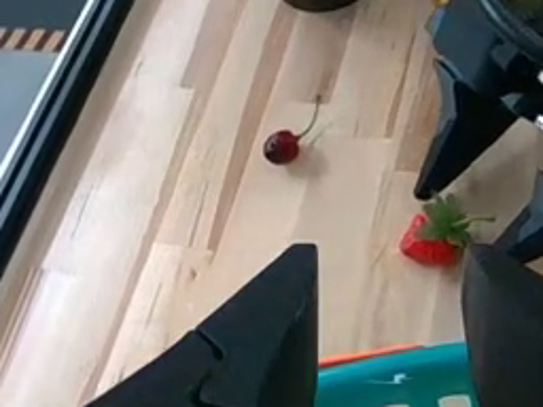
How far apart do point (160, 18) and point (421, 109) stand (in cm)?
22.7

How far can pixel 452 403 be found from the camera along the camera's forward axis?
0.291 m

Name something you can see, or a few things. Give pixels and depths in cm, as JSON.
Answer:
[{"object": "dark red cherry", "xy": [283, 145], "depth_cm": 42.8}, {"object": "strawberry", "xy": [440, 232], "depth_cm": 35.7}]

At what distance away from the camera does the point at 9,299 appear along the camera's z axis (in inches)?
17.75

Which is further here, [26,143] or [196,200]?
[26,143]

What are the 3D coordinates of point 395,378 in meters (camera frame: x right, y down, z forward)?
(0.048, 0.067, 0.265)

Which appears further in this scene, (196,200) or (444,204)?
(196,200)

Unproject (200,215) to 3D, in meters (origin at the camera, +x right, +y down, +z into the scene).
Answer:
(-0.044, 0.007, 0.441)

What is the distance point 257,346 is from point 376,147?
1.196 feet

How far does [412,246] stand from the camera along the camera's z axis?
373 mm

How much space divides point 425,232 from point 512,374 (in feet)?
0.915

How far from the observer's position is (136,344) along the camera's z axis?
0.411m

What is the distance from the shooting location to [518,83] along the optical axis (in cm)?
27.7

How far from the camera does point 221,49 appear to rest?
0.503 m

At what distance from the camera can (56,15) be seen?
189.7cm

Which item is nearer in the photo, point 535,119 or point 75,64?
point 535,119

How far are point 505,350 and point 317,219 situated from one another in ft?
1.084

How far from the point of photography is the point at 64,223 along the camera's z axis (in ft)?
1.532
